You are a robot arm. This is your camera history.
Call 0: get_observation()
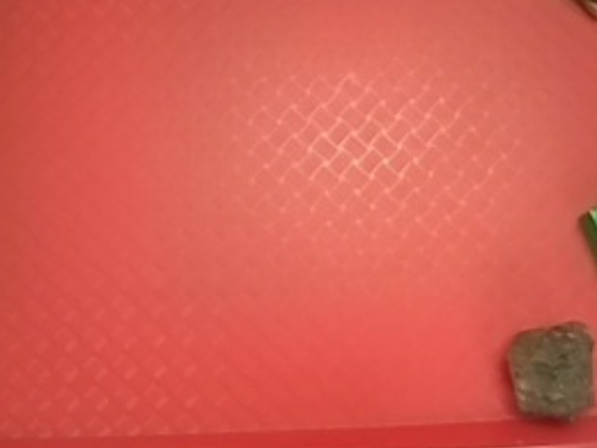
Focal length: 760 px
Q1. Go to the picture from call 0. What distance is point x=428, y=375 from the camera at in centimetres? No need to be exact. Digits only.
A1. 28

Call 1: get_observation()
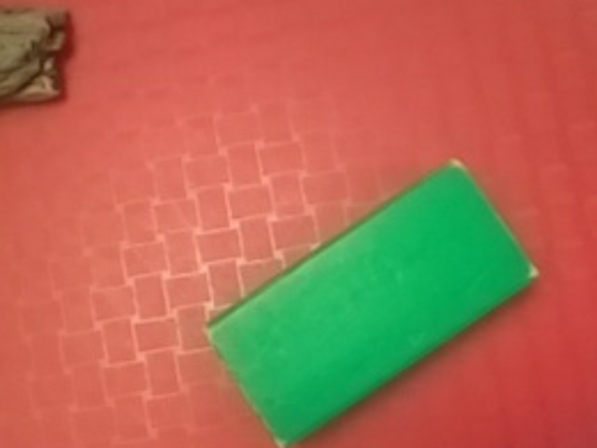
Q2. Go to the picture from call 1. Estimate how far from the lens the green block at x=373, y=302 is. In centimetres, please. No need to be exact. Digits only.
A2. 15

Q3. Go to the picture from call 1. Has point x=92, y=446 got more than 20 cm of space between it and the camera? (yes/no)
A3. No

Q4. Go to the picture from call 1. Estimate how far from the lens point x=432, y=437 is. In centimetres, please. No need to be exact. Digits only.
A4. 15

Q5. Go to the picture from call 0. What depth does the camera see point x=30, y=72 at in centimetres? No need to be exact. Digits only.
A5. 31

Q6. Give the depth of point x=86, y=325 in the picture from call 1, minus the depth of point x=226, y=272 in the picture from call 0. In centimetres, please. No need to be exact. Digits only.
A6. -13

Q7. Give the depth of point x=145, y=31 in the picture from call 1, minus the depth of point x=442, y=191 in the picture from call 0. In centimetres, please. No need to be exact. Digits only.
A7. -12

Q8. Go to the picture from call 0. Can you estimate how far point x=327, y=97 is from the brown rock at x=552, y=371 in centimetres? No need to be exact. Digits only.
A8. 13

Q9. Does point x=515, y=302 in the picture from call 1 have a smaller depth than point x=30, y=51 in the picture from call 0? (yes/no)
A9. Yes

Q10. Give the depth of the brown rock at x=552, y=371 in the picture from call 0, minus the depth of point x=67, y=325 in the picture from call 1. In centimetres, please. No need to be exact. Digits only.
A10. 9

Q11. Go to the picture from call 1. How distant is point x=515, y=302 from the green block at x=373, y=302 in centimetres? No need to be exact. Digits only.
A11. 3

